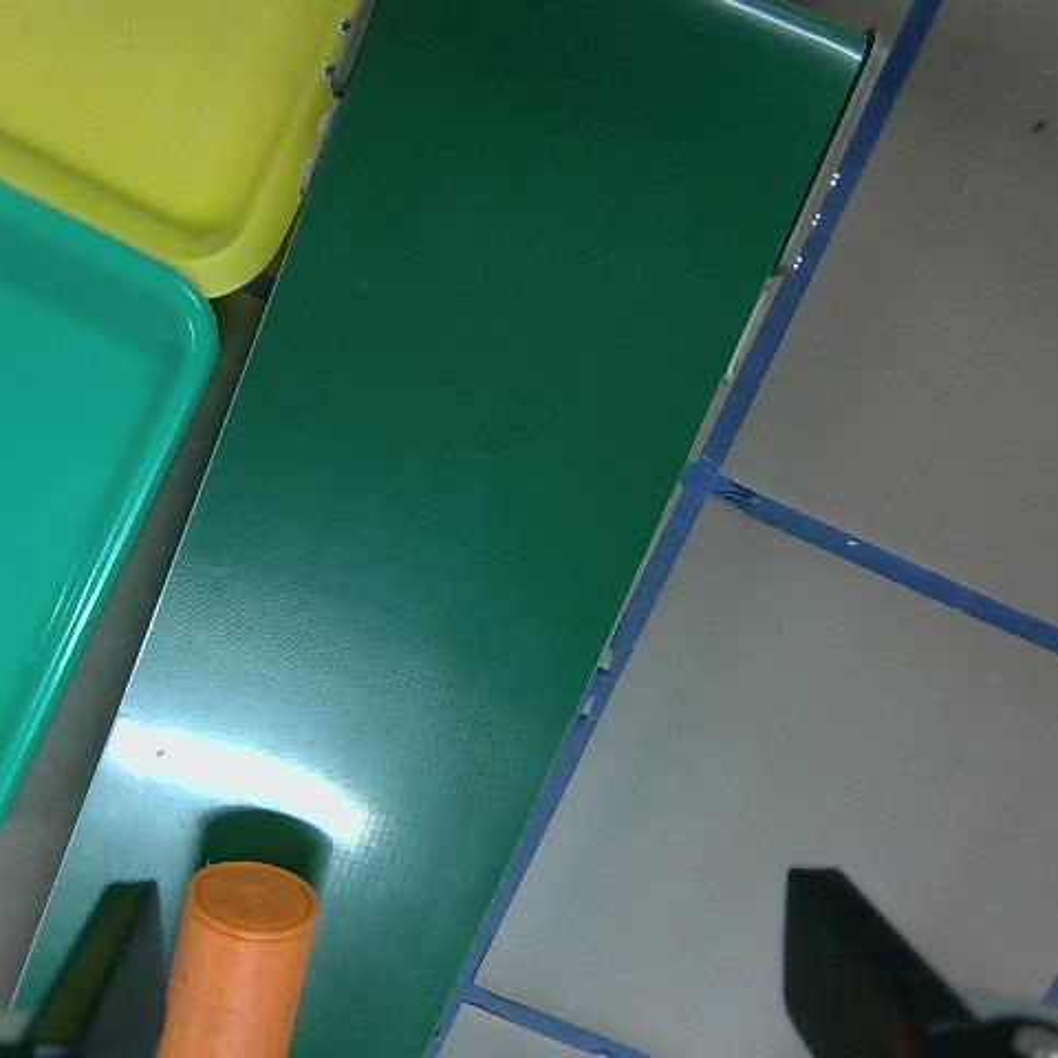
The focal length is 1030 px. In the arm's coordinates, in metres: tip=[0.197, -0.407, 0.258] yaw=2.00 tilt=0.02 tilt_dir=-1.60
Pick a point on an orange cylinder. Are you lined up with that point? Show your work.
Orange cylinder: pixel (250, 913)
Spot straight below the gripper: (436, 639)
Gap right in the picture ~ -0.065 m
Gap up in the picture ~ -0.089 m
Picture right, in the arm's axes = (cos(yaw), sin(yaw)) = (cos(2.00), sin(2.00)) = (-0.416, 0.909)
Picture up, in the arm's axes = (-sin(yaw), cos(yaw)) = (-0.909, -0.416)
Move = gap right * picture right + gap up * picture up = -0.065 * (-0.416, 0.909) + (-0.089) * (-0.909, -0.416) = (0.108, -0.022) m
New position = tip + move = (0.197, -0.407) + (0.108, -0.022) = (0.305, -0.429) m
Length of the move = sqrt(0.108**2 + (-0.022)**2) = 0.110 m
Lined up (within 0.02 m)? 0.110 >= 0.02, so no
